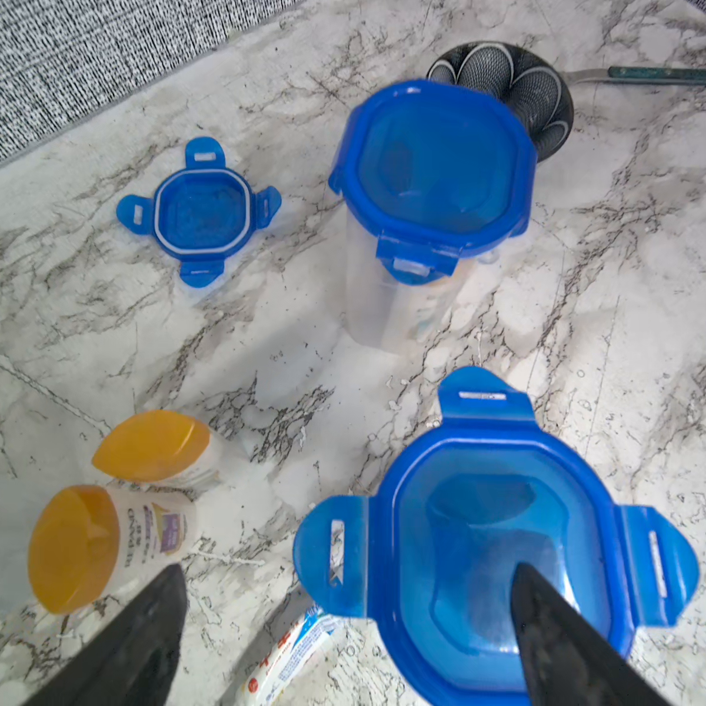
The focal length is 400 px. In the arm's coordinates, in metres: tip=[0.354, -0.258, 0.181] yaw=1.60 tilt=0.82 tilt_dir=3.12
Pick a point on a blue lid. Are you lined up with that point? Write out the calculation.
Blue lid: pixel (203, 214)
Spot straight below the gripper: (335, 567)
Gap right in the picture ≈ -0.100 m
Gap up in the picture ≈ 0.222 m
Picture right, in the arm's axes = (cos(yaw), sin(yaw)) = (cos(1.60), sin(1.60)) = (-0.029, 1.000)
Picture up, in the arm's axes = (-sin(yaw), cos(yaw)) = (-1.000, -0.029)
Move = gap right × picture right + gap up × picture up = -0.100 × (-0.029, 1.000) + 0.222 × (-1.000, -0.029) = (-0.219, -0.106) m
Target = tip + move = (0.354, -0.258) + (-0.219, -0.106) = (0.135, -0.364) m
Length of the move = √((-0.219)² + (-0.106)²) = 0.243 m
Lined up (within 0.02 m)? 0.243 ≥ 0.02, so no
